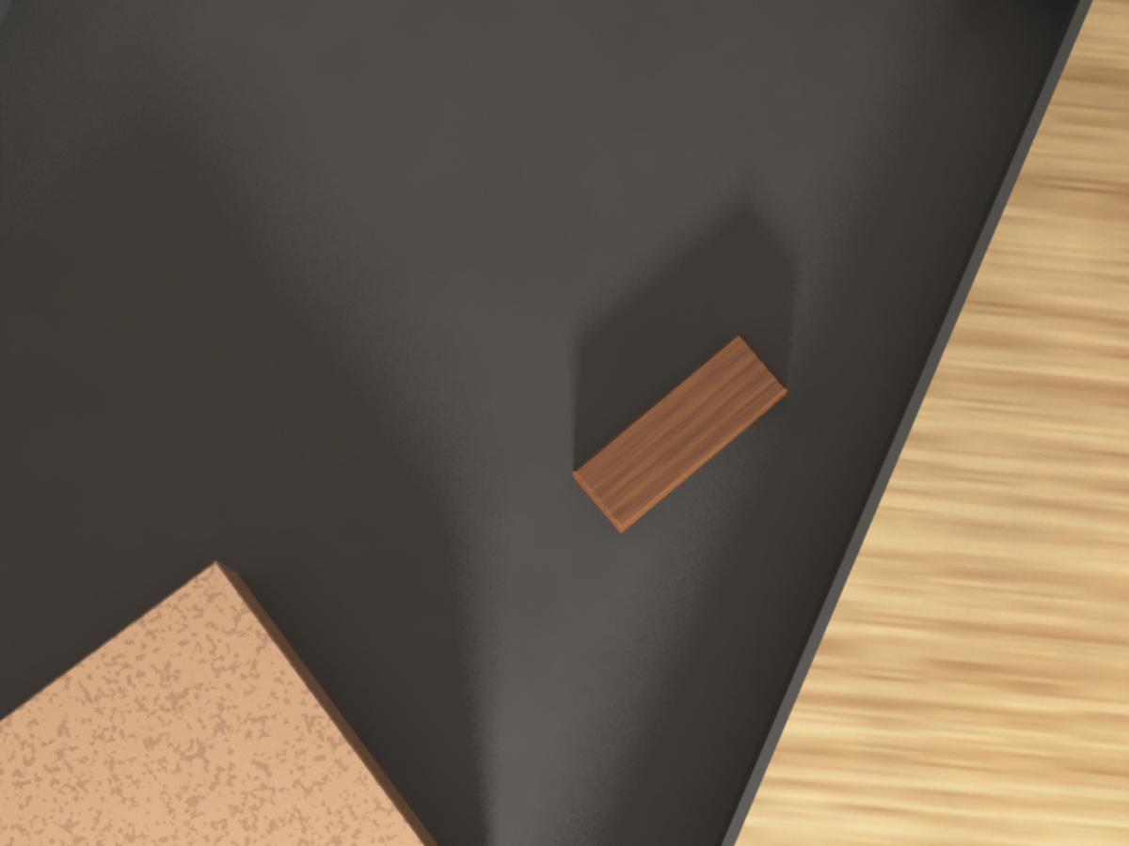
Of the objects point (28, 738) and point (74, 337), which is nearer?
point (28, 738)

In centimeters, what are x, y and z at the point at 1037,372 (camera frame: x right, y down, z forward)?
(18.8, -2.0, 146.8)

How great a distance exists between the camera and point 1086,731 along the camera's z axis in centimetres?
145.4

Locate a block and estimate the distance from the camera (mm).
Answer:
(679, 432), 1439 mm

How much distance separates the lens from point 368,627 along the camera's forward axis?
4.783ft

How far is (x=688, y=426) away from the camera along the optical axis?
4.723 feet

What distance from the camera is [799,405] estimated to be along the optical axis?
1.465 meters

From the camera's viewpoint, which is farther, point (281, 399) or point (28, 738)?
point (281, 399)

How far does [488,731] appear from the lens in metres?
1.453

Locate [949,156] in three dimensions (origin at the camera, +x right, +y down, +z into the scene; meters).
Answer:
(0.154, -0.106, 1.475)

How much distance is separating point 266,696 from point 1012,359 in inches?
12.96

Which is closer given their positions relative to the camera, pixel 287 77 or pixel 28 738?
pixel 28 738

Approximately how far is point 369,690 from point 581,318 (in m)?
0.170

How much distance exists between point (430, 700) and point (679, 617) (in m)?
0.103

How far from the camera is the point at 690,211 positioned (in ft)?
4.834

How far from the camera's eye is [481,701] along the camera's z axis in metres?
1.454

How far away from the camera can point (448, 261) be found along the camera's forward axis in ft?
4.830

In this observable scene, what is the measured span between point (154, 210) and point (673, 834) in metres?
0.322
